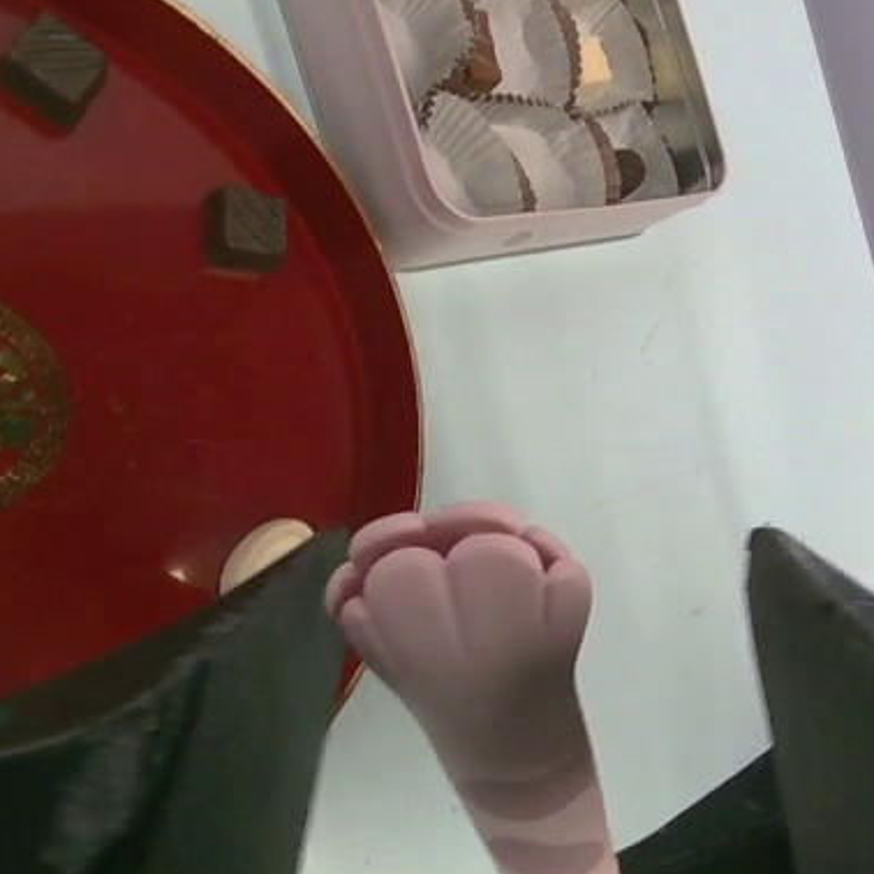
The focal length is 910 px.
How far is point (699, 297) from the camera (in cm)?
50.1
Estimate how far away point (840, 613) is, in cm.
10.4
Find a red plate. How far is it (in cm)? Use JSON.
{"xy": [56, 415], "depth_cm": 27.9}
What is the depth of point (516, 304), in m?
0.41
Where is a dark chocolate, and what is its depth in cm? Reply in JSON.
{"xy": [52, 68], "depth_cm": 28.1}
